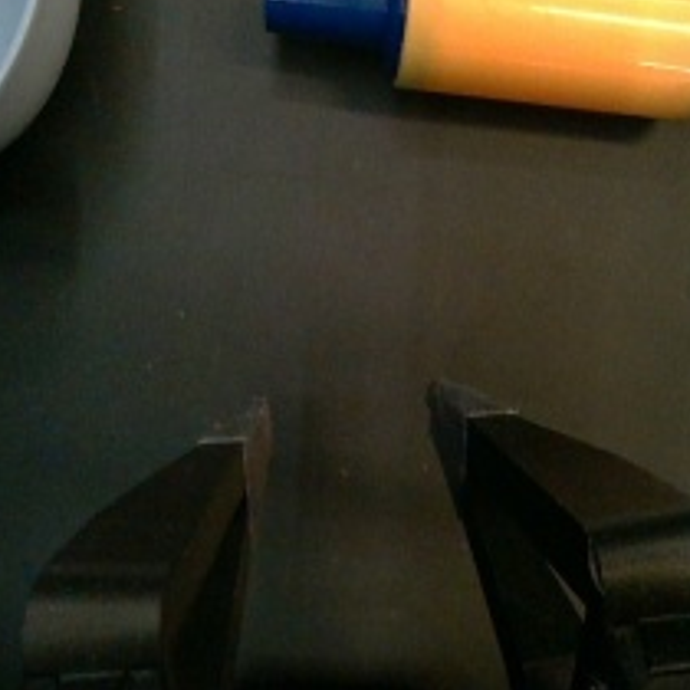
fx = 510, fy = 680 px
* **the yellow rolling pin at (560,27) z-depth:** 15 cm
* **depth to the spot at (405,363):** 19 cm
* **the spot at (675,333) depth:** 19 cm
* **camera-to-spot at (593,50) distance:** 16 cm
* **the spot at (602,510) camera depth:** 8 cm
